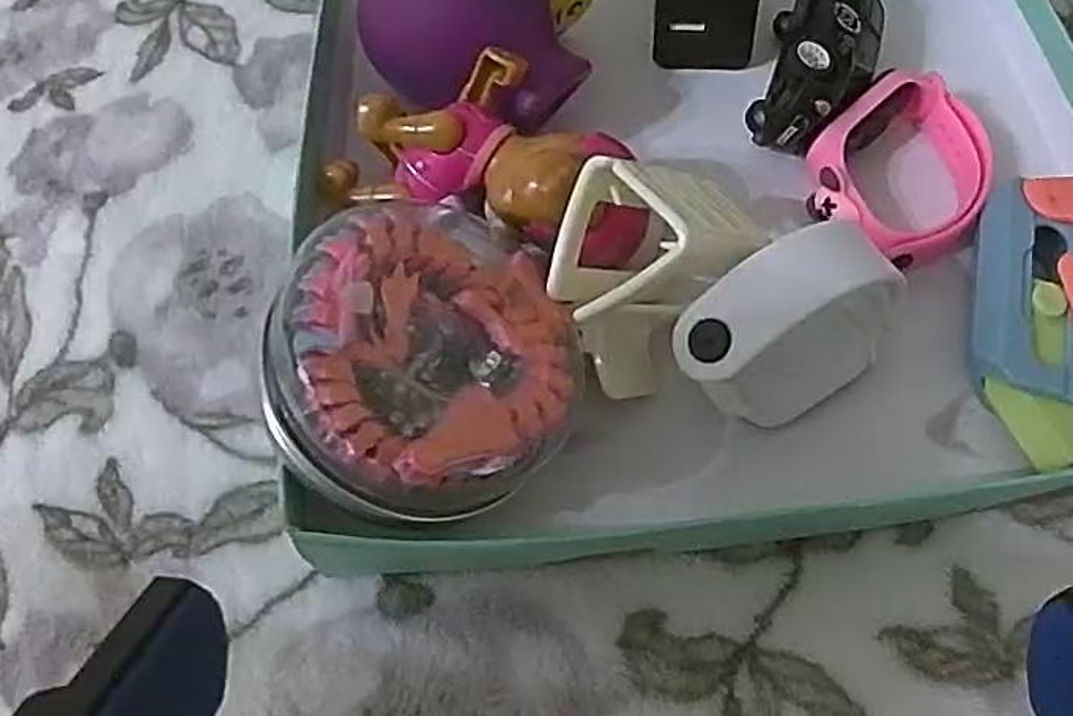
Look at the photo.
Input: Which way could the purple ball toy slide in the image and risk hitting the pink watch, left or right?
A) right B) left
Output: A) right
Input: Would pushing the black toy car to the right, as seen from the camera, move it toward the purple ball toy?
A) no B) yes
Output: A) no
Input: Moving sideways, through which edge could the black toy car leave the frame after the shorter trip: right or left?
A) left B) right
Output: B) right
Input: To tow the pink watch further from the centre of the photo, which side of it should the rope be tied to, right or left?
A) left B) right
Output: B) right
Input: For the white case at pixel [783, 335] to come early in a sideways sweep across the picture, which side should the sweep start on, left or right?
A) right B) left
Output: A) right
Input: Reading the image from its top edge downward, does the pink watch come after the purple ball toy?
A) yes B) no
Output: A) yes
